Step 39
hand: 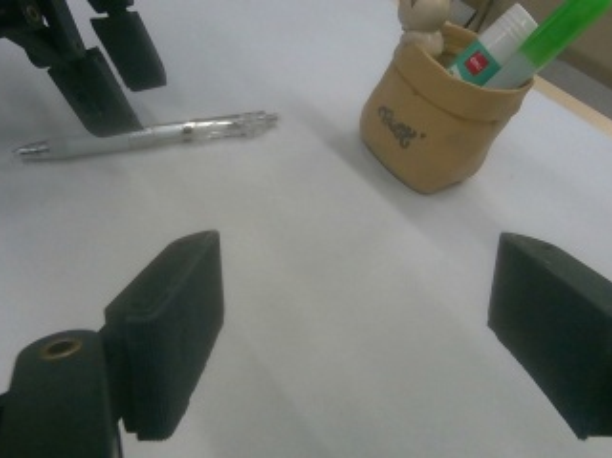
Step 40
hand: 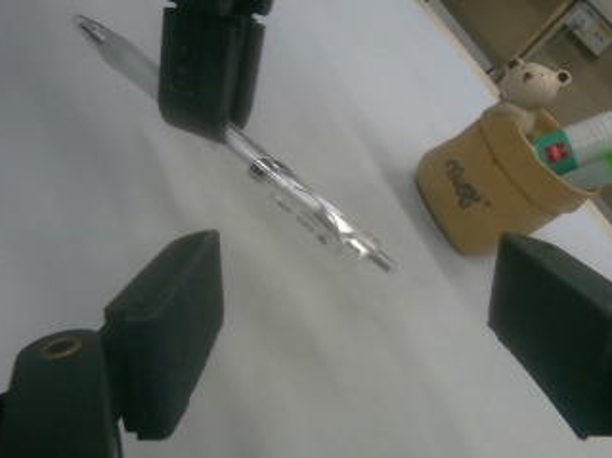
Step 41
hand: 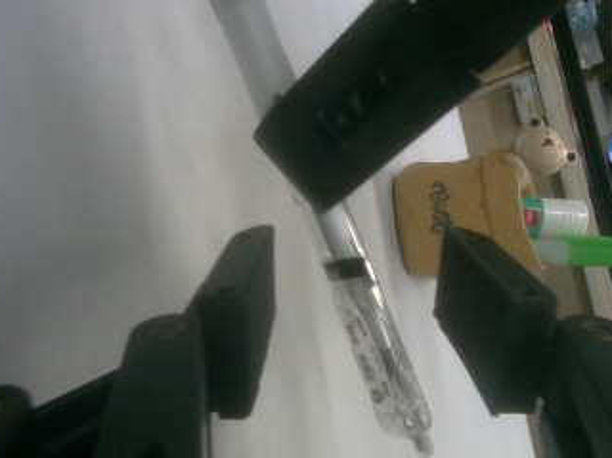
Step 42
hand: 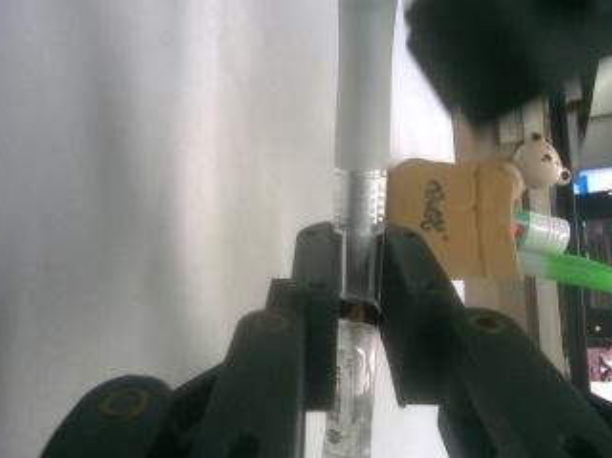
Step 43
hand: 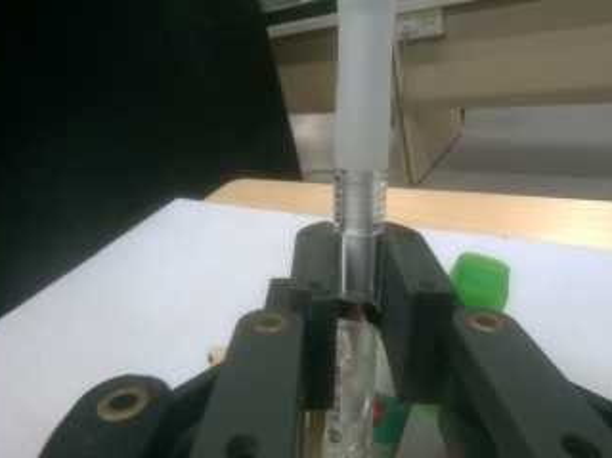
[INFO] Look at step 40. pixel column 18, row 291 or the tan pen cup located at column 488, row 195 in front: pixel column 18, row 291
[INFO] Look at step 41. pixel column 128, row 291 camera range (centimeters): 11.8
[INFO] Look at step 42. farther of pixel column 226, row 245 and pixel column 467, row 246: pixel column 467, row 246
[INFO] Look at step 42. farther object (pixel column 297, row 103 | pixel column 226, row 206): pixel column 297, row 103
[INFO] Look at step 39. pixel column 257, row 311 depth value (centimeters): 18.7
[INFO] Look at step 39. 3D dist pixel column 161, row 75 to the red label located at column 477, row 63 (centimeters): 17.9
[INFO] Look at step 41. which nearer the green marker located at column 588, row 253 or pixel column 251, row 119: pixel column 251, row 119
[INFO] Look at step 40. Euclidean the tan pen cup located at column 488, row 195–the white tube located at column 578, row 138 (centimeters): 6.0
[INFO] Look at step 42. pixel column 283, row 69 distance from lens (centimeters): 17.7
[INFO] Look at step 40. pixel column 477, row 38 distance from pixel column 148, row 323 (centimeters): 185.5
